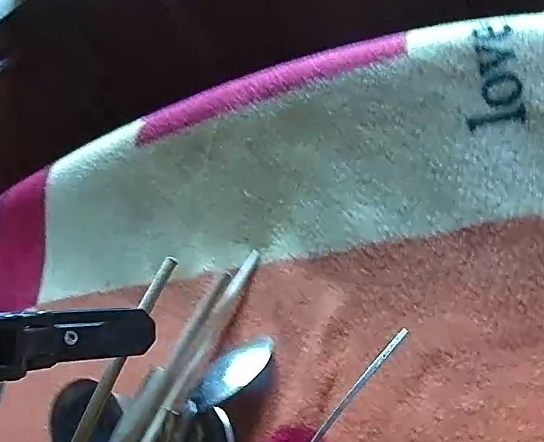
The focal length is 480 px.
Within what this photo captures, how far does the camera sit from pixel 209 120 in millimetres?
252

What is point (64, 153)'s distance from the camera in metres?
1.08

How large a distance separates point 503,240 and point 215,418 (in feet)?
0.40

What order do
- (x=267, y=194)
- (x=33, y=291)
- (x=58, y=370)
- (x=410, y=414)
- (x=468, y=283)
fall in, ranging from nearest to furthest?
1. (x=410, y=414)
2. (x=468, y=283)
3. (x=267, y=194)
4. (x=58, y=370)
5. (x=33, y=291)

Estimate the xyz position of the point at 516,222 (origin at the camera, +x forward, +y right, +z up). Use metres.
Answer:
(0.159, 0.087, 0.004)

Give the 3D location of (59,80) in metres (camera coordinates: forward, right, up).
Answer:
(1.077, -0.509, 0.377)

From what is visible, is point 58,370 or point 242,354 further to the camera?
point 58,370

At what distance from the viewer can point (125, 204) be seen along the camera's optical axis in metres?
0.28

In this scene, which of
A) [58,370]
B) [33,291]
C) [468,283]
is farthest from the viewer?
[33,291]

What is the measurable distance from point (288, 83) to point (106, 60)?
3.244 ft

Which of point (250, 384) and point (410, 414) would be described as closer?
point (410, 414)

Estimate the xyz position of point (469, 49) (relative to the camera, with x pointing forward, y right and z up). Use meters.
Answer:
(0.186, 0.081, 0.079)

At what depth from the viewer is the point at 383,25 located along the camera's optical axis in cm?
83.9

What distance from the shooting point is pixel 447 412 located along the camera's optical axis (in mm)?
133

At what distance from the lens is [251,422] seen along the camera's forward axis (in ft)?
0.54

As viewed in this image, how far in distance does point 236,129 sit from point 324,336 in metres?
0.12

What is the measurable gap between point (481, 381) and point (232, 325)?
0.352ft

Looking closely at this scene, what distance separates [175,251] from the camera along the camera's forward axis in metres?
0.25

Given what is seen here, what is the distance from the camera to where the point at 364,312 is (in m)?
0.17

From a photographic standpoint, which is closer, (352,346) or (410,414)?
(410,414)

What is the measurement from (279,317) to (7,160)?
0.96 m

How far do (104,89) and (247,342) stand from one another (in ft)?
3.63

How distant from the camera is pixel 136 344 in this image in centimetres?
18.3
